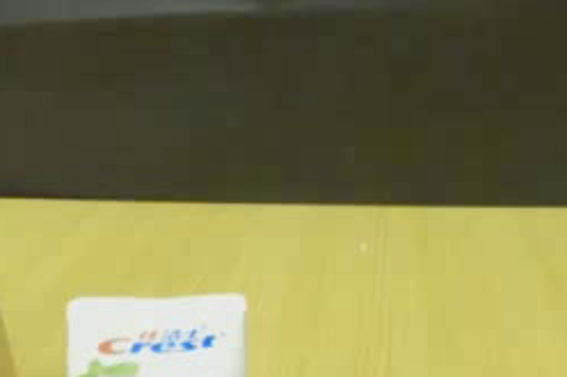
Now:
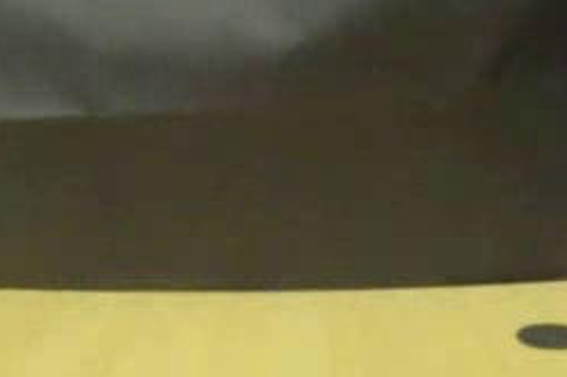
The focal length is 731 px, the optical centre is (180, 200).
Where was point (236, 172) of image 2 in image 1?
[437, 80]
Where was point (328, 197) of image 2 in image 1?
[534, 111]
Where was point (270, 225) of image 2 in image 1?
[471, 138]
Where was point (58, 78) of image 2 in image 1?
out of view
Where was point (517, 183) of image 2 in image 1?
out of view
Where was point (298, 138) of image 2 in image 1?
[507, 44]
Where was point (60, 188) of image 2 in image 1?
[234, 94]
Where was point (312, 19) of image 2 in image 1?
out of view
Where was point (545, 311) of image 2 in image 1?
out of view
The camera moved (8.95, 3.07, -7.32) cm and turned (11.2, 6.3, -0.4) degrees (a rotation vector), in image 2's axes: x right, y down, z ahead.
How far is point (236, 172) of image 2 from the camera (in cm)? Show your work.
In image 1: (437, 80)
Lens distortion: too large to triangulate
Depth by eye ~ 63.6 cm
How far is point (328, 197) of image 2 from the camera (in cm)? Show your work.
In image 1: (534, 111)
Lens distortion: too large to triangulate
Depth by eye ~ 62.5 cm
